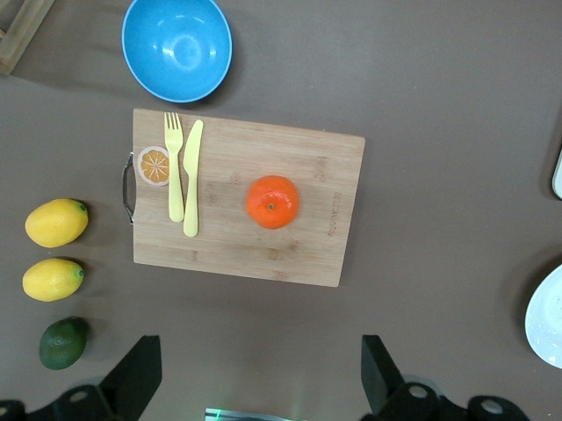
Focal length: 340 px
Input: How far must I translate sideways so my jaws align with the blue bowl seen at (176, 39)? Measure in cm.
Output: left: 13.3
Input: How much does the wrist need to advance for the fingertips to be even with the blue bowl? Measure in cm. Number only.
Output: 31.3
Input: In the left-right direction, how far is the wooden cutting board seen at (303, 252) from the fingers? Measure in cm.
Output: right: 4.0
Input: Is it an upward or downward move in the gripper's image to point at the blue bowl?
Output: up
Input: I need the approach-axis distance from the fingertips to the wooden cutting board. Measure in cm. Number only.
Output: 36.8
